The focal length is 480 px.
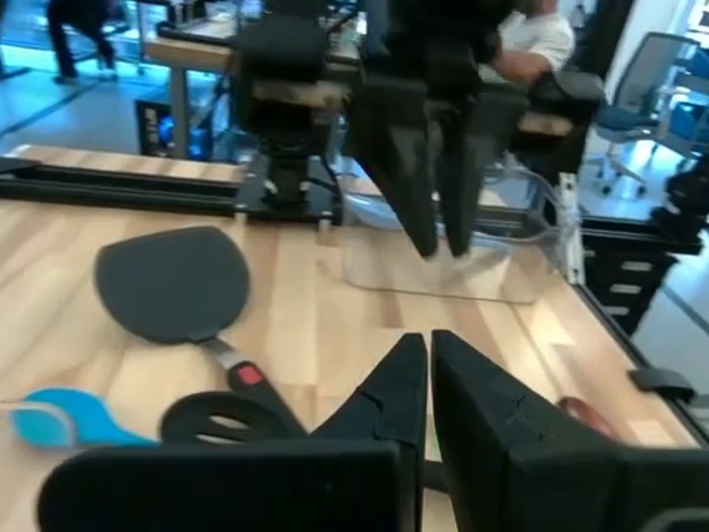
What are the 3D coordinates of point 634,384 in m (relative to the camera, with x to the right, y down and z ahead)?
(0.267, 0.113, 0.435)

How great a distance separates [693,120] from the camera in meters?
3.642

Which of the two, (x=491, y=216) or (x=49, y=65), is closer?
(x=491, y=216)

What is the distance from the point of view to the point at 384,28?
231 mm

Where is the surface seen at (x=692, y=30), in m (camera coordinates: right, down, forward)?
(2.579, -1.803, 3.463)

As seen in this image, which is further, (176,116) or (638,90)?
(638,90)

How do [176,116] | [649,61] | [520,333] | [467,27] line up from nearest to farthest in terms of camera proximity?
[467,27] → [520,333] → [176,116] → [649,61]

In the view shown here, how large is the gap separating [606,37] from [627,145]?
383.4 cm

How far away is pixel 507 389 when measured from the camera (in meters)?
0.073

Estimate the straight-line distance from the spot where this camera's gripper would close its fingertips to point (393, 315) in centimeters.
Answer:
38.3

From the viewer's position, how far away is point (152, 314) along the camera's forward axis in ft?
1.355

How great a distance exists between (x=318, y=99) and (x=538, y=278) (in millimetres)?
381

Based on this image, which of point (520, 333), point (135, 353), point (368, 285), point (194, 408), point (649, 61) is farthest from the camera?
point (649, 61)

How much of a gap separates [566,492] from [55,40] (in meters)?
4.668

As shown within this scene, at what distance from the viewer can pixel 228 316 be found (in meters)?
0.440

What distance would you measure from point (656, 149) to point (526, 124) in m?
4.575

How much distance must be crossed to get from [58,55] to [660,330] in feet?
14.646

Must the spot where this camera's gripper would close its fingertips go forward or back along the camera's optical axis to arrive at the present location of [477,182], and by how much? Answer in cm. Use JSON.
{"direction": "forward", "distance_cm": 11.6}

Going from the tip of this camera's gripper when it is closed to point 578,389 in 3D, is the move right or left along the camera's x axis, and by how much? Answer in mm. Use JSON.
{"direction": "right", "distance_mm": 188}

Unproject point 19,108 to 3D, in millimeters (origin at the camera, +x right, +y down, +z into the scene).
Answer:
(-2243, -1059, 3360)

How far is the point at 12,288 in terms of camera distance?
46.0cm

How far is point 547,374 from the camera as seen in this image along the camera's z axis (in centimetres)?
43.7

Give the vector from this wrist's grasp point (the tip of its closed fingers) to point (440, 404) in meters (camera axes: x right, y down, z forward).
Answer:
(-0.001, 0.006, -0.020)

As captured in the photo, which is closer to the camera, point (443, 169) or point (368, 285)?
point (443, 169)

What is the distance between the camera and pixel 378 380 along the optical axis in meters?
0.079

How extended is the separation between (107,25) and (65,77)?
61.7 centimetres

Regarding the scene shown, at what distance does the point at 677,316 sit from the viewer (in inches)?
84.97
